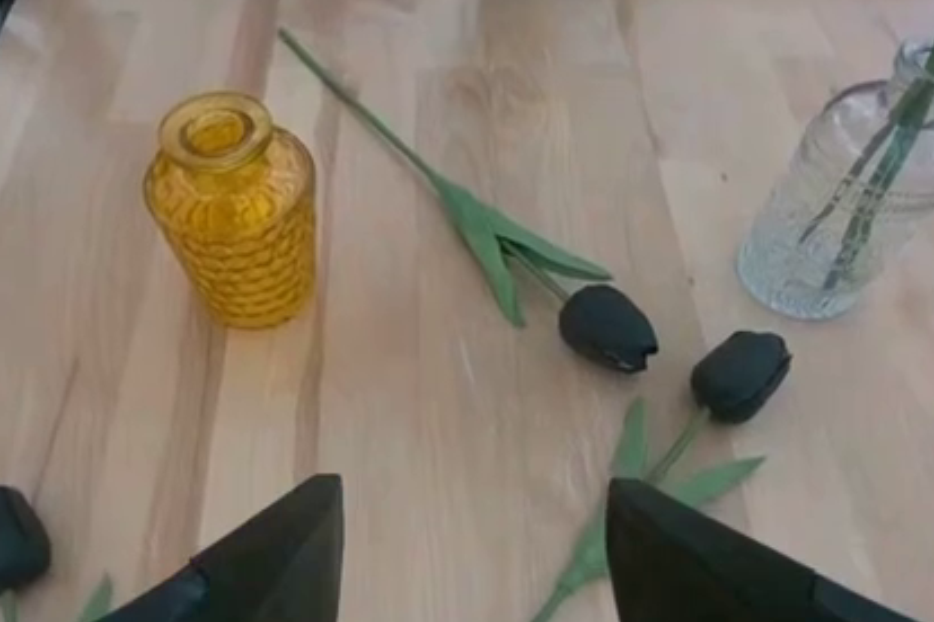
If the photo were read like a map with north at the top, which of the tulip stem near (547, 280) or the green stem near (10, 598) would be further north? the tulip stem
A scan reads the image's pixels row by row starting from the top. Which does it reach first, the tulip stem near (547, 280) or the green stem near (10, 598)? the tulip stem
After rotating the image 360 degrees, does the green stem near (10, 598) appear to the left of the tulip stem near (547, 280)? yes
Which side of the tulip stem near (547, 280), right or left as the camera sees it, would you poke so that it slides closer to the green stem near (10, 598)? right
